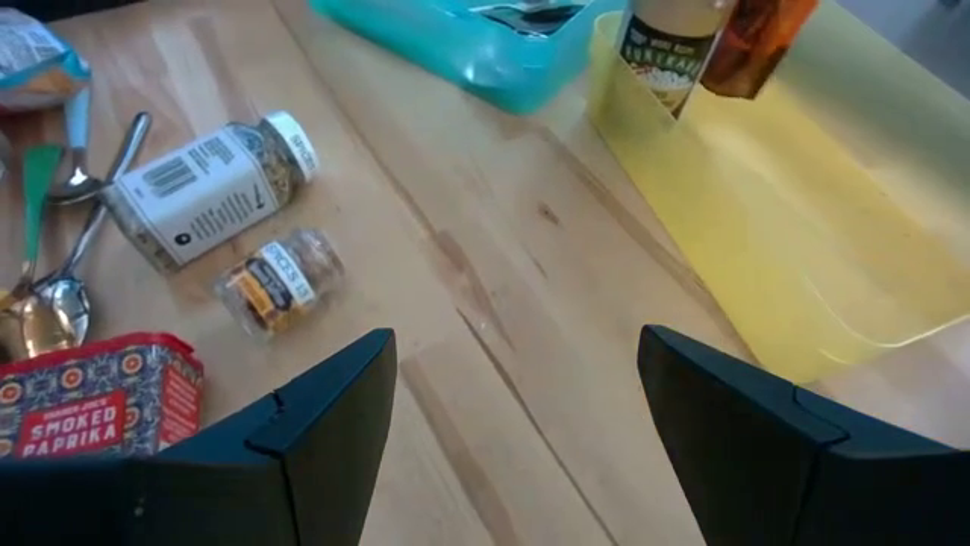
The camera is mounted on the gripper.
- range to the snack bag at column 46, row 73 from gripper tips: 37.0 cm
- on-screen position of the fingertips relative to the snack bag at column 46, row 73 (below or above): Below
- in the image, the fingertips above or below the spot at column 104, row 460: Above
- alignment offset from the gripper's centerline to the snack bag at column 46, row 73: Left: 28.3 cm / up: 6.3 cm
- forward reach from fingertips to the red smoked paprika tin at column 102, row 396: 6.7 cm
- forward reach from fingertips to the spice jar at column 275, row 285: 11.9 cm
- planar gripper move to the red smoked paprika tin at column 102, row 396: Left: 16.1 cm / down: 5.9 cm
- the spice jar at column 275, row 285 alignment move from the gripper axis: Left: 10.9 cm / down: 3.3 cm
